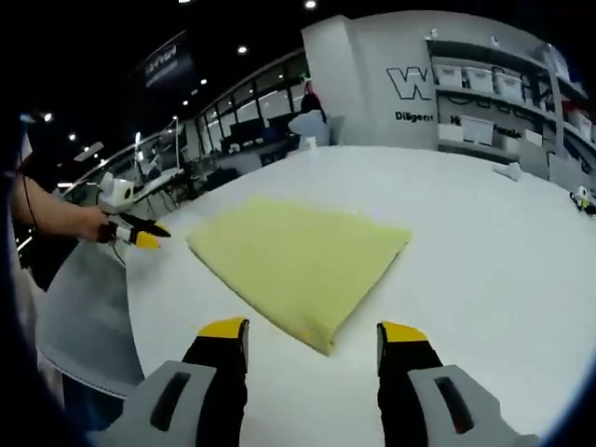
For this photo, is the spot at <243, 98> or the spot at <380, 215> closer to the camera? The closer one is the spot at <380, 215>.
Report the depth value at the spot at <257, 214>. I'd say 43.1 centimetres.
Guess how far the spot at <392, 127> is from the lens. Close to 218.7 centimetres.
